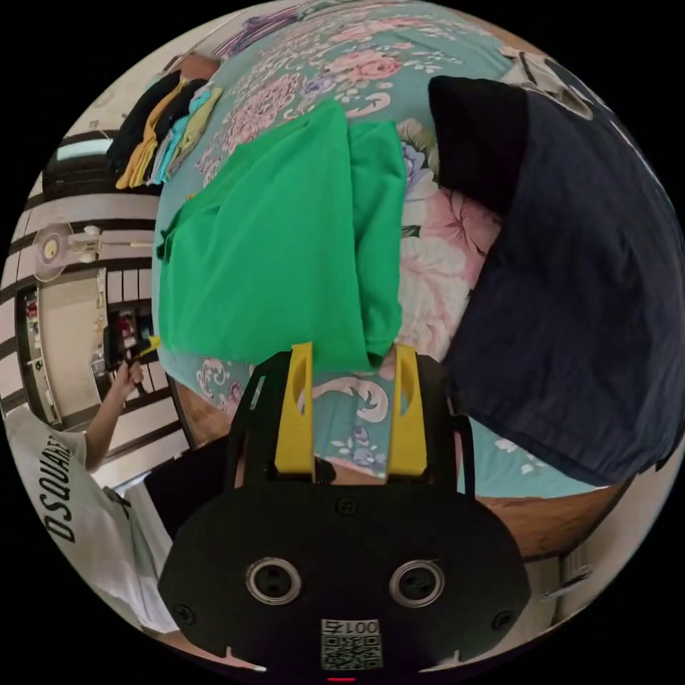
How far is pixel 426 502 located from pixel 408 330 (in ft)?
0.446

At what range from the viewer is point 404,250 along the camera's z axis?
15.5 cm

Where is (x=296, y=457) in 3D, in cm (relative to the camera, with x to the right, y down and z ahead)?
(-1.7, 3.8, 6.3)

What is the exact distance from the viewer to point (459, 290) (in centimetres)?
14.1

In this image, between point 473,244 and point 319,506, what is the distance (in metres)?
0.189

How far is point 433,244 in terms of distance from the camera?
14.4cm

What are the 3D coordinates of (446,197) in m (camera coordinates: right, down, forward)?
(0.087, -0.130, 0.130)

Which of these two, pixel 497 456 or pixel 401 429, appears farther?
pixel 497 456

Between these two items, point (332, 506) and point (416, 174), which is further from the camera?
point (416, 174)

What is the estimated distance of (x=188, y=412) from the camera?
7.063ft

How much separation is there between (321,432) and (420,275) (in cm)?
18.7

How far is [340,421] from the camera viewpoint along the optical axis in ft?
0.652

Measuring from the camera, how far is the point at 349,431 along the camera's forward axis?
195mm

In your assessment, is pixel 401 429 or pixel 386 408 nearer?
pixel 401 429

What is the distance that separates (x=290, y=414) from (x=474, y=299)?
148 millimetres

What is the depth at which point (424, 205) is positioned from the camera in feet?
0.456

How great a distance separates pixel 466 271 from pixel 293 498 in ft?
0.579

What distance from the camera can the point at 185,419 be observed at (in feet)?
7.453

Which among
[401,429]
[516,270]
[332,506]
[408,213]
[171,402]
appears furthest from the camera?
[171,402]

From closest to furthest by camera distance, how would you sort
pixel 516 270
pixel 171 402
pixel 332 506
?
pixel 332 506 → pixel 516 270 → pixel 171 402

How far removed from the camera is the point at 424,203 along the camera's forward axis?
139mm

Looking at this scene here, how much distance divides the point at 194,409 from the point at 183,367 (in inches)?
87.95

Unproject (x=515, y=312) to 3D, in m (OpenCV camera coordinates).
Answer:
(0.122, -0.026, 0.112)
